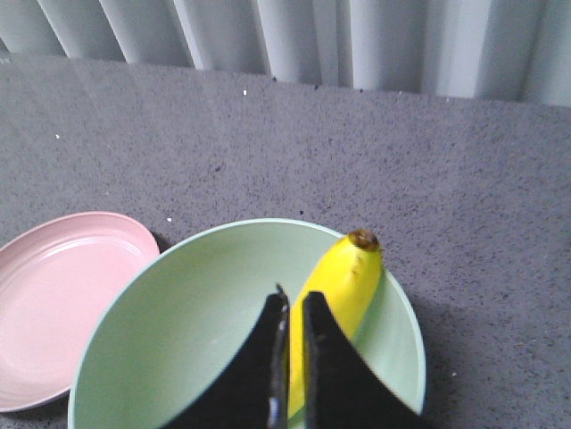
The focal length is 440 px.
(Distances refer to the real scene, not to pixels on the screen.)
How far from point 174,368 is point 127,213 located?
0.22m

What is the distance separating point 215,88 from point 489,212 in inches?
16.43

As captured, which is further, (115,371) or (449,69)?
(449,69)

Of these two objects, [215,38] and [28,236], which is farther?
[215,38]

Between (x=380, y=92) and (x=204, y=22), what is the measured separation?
0.26 m

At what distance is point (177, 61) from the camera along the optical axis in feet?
2.30

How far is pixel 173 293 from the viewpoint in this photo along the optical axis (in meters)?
0.31

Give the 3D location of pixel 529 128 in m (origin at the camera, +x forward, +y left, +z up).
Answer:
(0.484, -0.264, 0.084)

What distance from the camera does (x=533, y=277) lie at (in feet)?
1.17

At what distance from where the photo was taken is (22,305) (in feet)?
1.34

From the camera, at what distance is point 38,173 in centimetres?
56.2

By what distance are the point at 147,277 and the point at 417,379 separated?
182 millimetres

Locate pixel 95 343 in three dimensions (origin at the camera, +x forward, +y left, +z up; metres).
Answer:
(0.266, 0.117, -0.083)

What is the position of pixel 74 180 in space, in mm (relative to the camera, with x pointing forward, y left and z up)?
(540, 263, 30)

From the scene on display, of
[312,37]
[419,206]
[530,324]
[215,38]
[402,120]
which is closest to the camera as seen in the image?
[530,324]

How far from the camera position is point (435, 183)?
0.45 m

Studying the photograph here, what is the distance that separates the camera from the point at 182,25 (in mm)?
622

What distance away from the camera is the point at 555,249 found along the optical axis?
1.216 ft

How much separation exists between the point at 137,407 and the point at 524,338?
27.2 centimetres

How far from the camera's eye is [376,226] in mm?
418

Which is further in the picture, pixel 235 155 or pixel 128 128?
pixel 128 128

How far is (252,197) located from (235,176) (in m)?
0.04

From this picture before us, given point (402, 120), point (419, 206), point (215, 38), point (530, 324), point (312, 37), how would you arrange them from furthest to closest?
point (215, 38)
point (312, 37)
point (402, 120)
point (419, 206)
point (530, 324)
